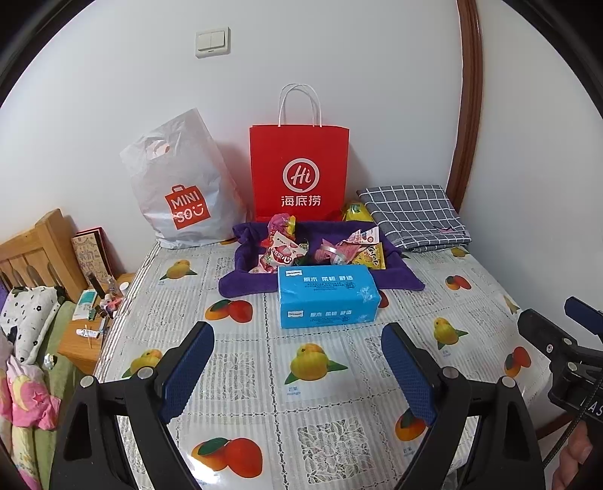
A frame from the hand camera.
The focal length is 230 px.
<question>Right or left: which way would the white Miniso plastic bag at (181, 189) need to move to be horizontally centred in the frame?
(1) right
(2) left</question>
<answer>(1)</answer>
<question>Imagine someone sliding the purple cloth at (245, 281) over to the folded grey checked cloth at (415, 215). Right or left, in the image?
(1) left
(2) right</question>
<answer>(2)</answer>
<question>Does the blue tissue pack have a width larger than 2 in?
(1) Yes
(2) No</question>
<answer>(1)</answer>
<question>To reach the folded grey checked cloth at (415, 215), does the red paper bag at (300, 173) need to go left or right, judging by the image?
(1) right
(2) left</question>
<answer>(1)</answer>
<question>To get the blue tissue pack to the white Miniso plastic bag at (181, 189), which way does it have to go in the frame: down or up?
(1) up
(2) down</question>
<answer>(1)</answer>
